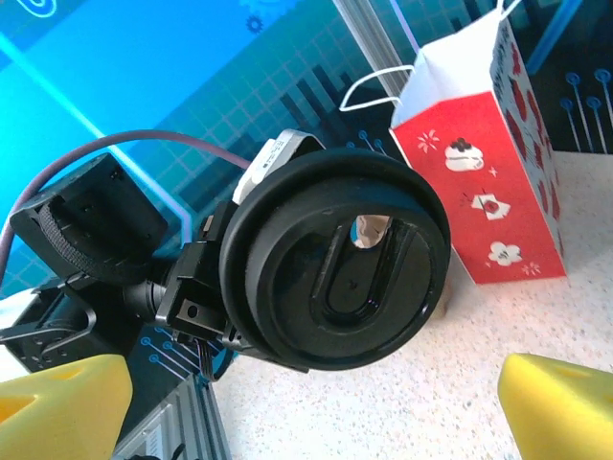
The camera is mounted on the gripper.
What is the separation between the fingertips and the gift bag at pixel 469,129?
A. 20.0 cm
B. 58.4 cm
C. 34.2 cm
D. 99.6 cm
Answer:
C. 34.2 cm
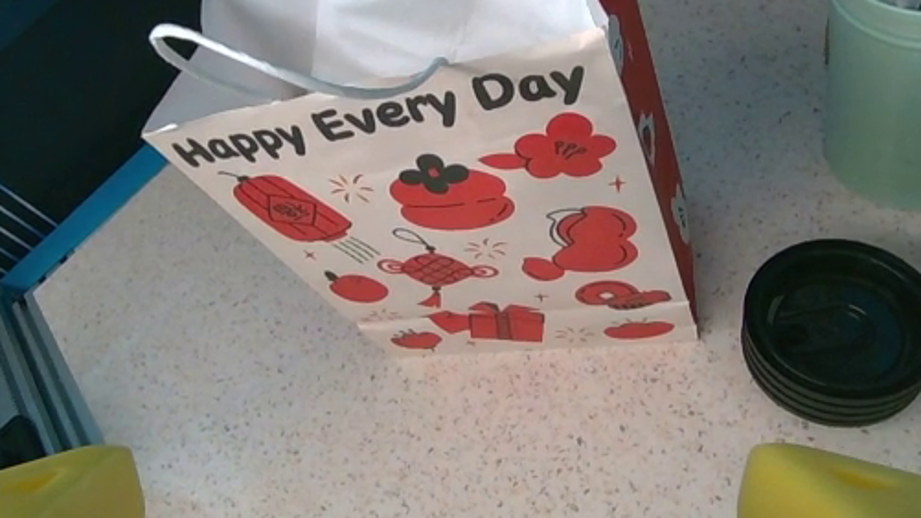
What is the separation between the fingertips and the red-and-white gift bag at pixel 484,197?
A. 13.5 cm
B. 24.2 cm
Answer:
B. 24.2 cm
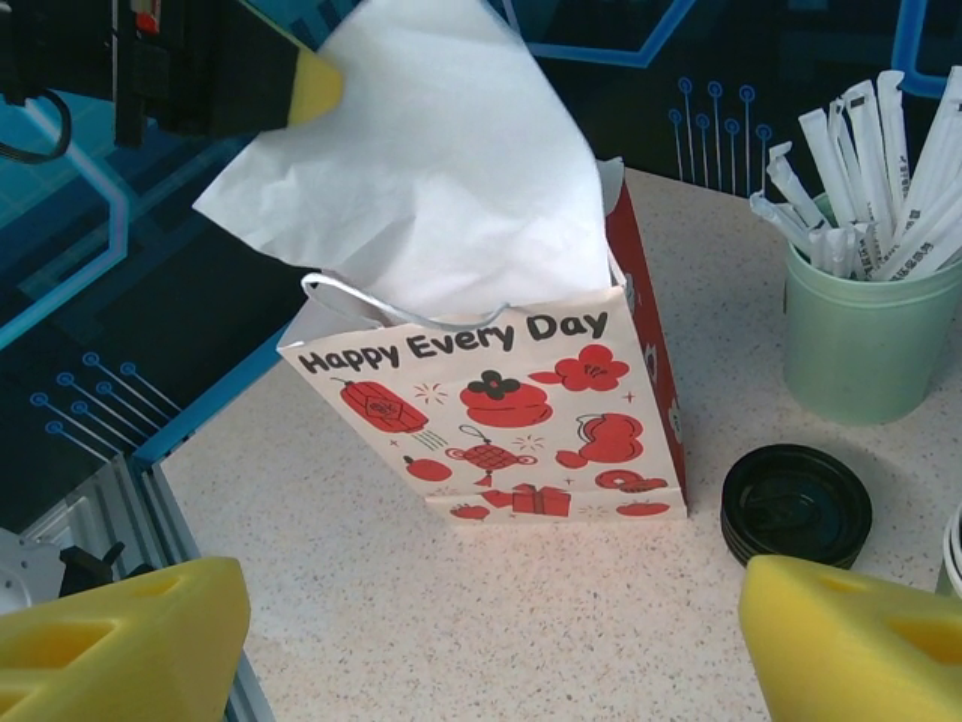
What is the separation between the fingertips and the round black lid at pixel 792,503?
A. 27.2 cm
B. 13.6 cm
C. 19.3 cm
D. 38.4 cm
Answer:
D. 38.4 cm
